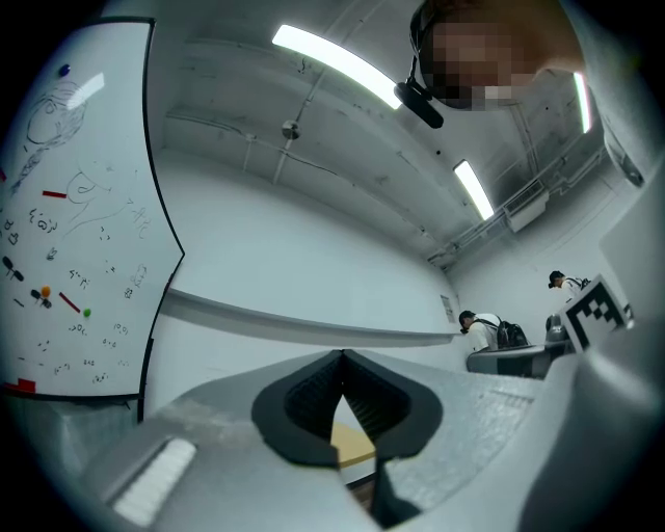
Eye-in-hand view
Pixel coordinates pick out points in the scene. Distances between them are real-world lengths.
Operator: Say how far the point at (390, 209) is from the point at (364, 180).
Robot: 0.52 m
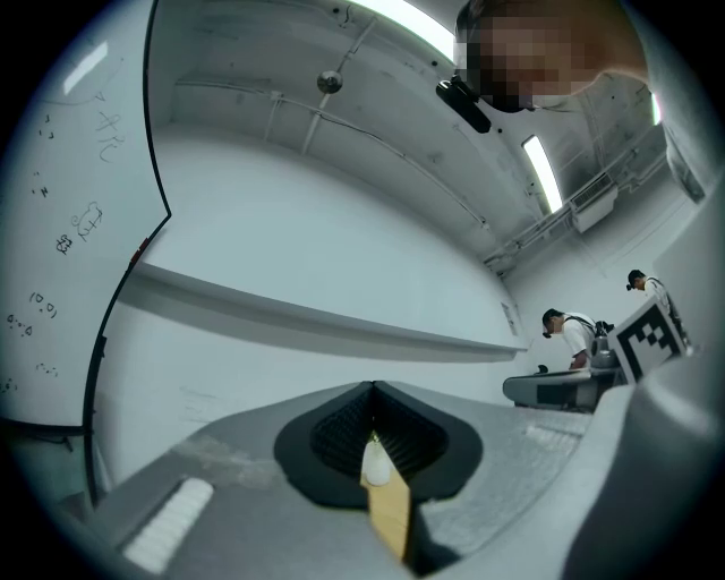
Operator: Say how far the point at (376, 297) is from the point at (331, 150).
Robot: 1.51 m
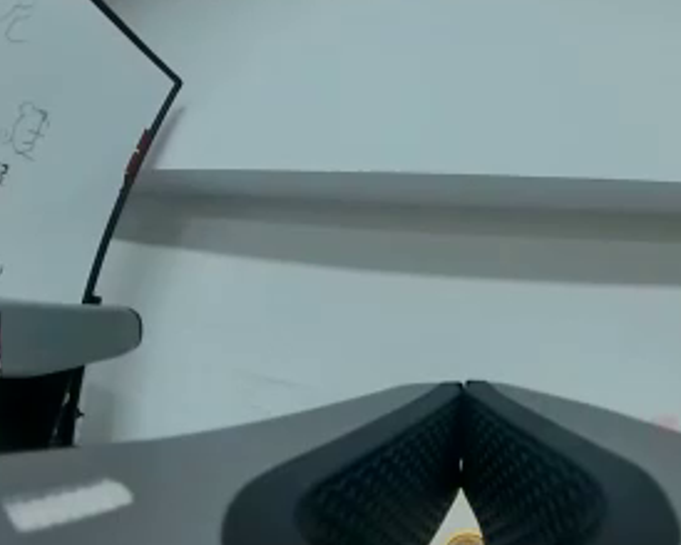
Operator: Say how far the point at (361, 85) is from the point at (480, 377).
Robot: 0.63 m
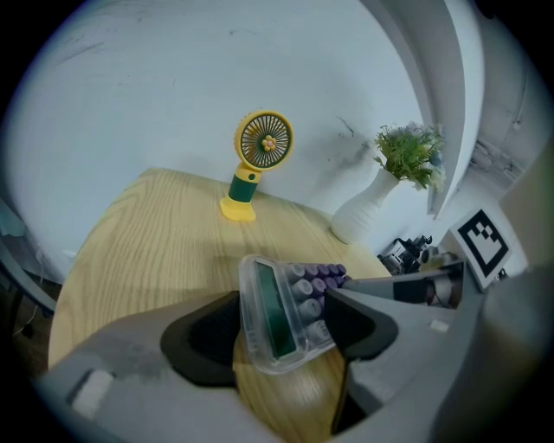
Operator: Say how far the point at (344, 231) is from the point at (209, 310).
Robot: 0.30 m
